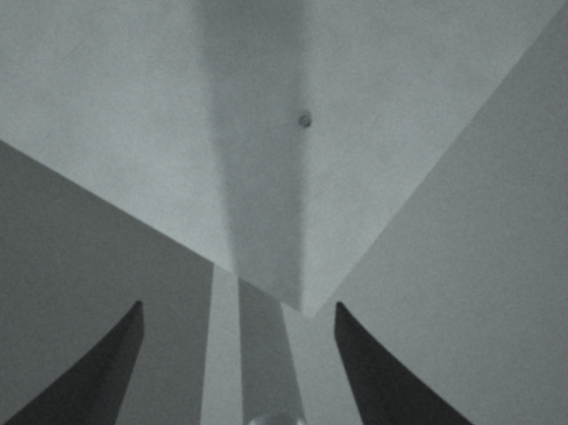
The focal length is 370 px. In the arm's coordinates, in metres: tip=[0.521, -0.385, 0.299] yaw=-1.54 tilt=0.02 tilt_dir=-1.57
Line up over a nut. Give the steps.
Nut: pixel (309, 123)
Spot straight below the gripper: (233, 157)
Offset right in the picture ≈ 0.085 m
Offset up in the picture ≈ 0.040 m
Picture right, in the arm's axes = (cos(yaw), sin(yaw)) = (cos(-1.54), sin(-1.54)) = (0.031, -1.000)
Picture up, in the arm's axes = (-sin(yaw), cos(yaw)) = (1.000, 0.031)
Move = offset right × picture right + offset up × picture up = 0.085 × (0.031, -1.000) + 0.040 × (1.000, 0.031) = (0.043, -0.084) m
New position = tip + move = (0.521, -0.385) + (0.043, -0.084) = (0.564, -0.469) m
Length of the move = √(0.043² + (-0.084)²) = 0.094 m
Lined up already (within 0.02 m)? 0.094 ≥ 0.02, so no
